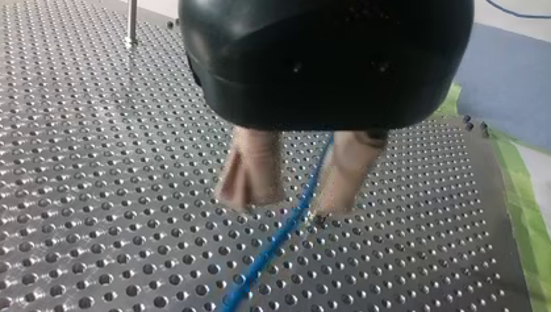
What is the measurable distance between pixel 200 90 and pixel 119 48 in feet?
0.499

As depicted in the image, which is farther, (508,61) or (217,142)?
(508,61)

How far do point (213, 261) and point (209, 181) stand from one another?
0.315ft

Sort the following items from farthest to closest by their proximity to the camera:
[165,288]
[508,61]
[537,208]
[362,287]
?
[508,61] > [537,208] > [362,287] > [165,288]

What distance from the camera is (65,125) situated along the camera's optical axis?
395 mm

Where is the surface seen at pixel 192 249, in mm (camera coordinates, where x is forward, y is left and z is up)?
(302, 63, -71)

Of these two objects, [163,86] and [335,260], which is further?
[163,86]

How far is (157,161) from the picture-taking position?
1.250ft

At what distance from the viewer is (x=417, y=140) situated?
0.557m

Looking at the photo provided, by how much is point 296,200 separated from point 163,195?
0.400ft

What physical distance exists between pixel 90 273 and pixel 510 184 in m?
0.492

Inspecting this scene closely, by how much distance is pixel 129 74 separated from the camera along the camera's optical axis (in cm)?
51.9

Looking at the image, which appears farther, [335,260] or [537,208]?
[537,208]

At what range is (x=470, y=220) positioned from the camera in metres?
0.419

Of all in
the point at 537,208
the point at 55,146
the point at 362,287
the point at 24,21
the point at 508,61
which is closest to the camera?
the point at 362,287

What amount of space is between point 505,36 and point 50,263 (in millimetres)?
1116

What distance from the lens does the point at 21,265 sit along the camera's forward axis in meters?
0.258

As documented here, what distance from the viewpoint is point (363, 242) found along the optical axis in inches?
14.07

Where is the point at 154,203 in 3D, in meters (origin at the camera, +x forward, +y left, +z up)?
(0.333, 0.101, -0.039)

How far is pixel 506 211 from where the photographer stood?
45.4 cm

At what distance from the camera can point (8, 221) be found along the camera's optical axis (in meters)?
0.285

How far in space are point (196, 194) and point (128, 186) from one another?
0.189 feet

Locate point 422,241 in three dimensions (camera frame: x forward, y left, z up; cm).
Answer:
(37.5, -13.9, -8.1)
